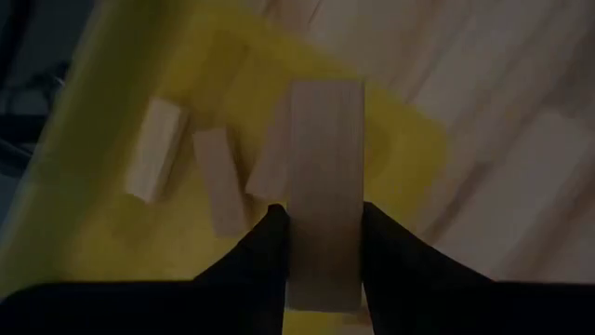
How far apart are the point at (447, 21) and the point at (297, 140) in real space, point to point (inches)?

About 6.2 inches

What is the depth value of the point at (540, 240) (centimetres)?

About 20.1 centimetres

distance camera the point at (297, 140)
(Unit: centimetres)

About 9.4 centimetres

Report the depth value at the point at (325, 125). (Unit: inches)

About 3.7 inches

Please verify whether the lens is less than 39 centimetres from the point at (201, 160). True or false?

True

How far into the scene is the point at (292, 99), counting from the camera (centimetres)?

About 9.4 centimetres

